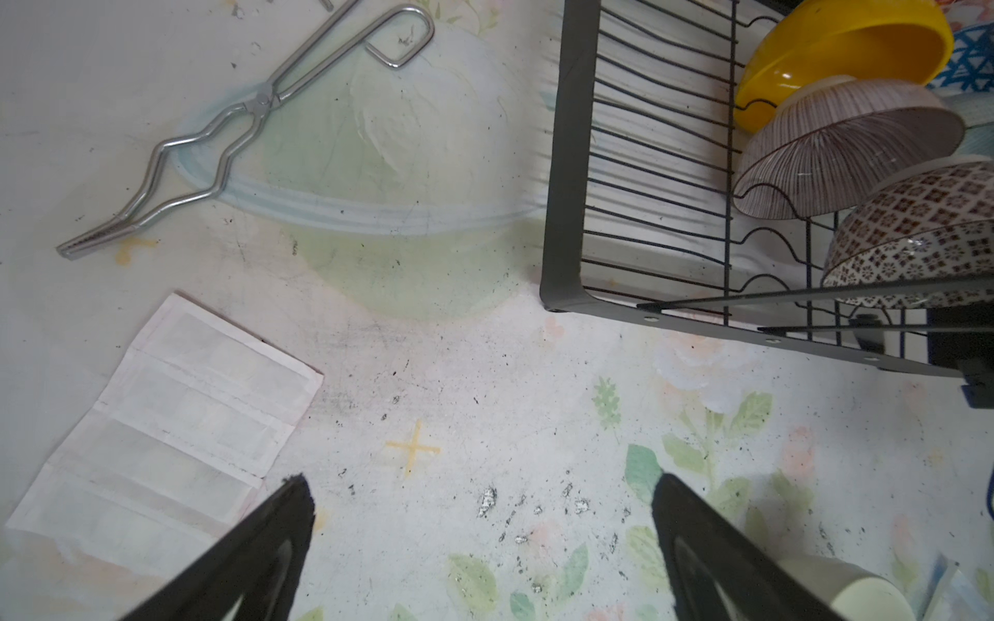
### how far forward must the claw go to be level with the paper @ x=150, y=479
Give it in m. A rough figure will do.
0.06 m

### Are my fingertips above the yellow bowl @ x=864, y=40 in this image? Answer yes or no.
no

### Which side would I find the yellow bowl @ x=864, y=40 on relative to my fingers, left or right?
right

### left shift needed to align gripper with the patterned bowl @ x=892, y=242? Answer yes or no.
no

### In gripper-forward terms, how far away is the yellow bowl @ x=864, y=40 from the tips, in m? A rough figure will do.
0.23 m

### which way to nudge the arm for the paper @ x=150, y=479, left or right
left

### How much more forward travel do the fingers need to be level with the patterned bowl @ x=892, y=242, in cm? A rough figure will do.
13 cm

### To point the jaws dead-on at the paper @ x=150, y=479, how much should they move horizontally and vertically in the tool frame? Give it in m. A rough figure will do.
left: 0.17 m, down: 0.07 m

